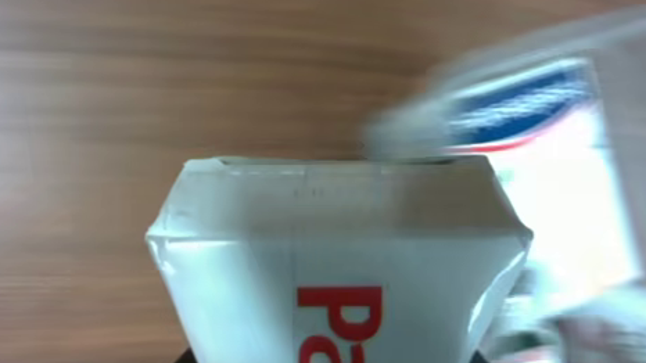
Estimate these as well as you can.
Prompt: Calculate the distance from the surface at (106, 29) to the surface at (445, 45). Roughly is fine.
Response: about 7 in

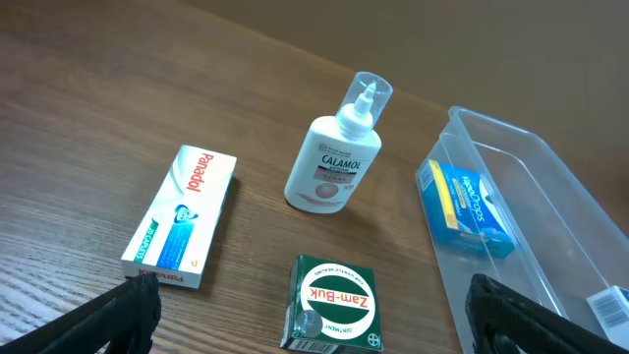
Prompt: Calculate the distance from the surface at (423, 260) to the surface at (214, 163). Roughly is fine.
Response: about 9 in

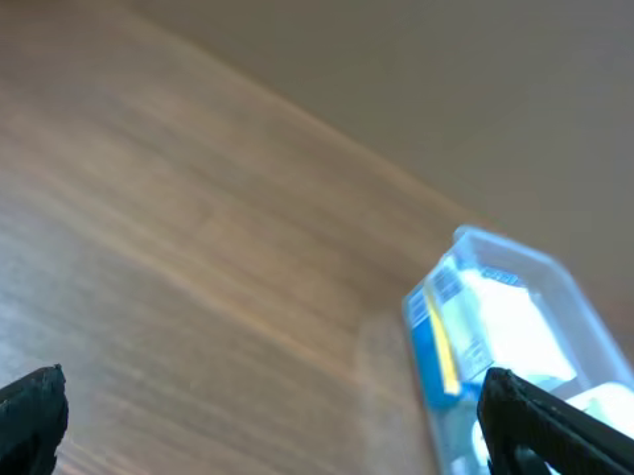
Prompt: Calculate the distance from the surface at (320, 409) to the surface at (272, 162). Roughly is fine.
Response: about 11 in

